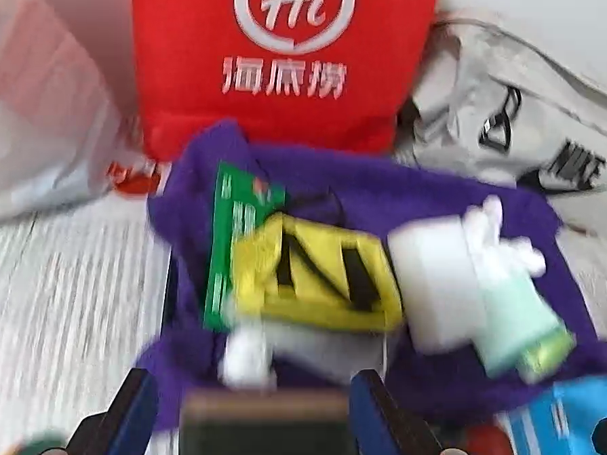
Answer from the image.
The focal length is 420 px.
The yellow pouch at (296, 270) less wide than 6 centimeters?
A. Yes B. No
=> B.
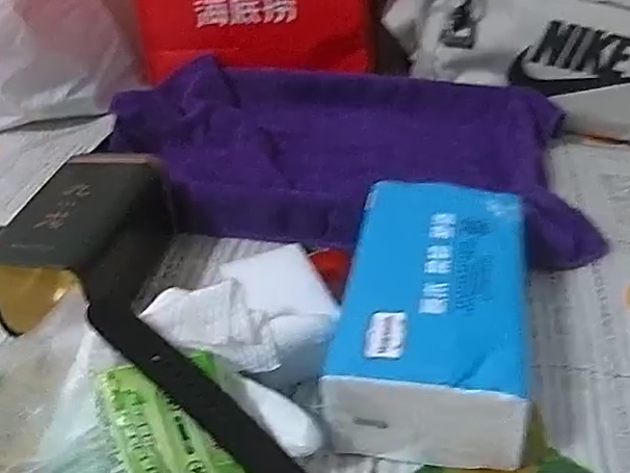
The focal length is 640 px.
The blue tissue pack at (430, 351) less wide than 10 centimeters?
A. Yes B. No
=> A.
